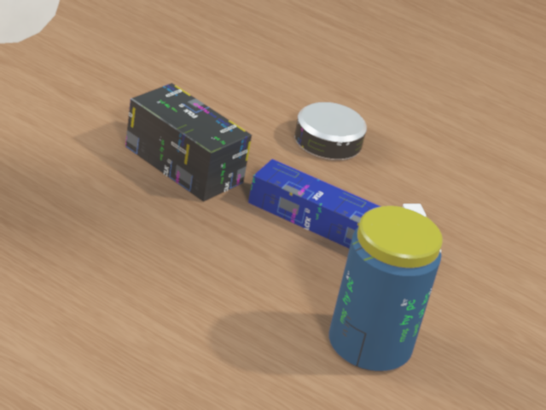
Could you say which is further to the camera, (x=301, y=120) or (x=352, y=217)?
(x=301, y=120)

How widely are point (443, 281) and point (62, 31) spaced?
0.641 meters

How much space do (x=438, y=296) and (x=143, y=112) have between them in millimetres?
391

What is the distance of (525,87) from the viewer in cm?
171.5

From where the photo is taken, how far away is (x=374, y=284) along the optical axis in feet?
3.702

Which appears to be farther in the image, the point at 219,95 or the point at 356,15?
the point at 356,15

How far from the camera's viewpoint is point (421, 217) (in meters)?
1.160

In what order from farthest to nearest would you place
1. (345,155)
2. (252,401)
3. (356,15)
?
(356,15) > (345,155) > (252,401)

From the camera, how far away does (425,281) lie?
113.1 centimetres

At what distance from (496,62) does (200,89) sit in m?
0.459

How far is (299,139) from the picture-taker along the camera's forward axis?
1.488 meters

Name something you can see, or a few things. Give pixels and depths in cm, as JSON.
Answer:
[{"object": "can", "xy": [330, 131], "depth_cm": 147.1}]

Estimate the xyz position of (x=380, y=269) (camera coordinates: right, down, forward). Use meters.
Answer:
(0.098, 0.059, 1.117)

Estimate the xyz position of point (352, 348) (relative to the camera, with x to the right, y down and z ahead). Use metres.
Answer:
(0.077, 0.137, 1.177)

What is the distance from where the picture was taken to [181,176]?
1.383 metres

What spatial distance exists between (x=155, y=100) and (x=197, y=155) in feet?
0.319

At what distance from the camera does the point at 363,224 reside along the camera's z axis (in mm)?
1136

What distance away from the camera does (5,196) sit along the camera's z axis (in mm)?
1323
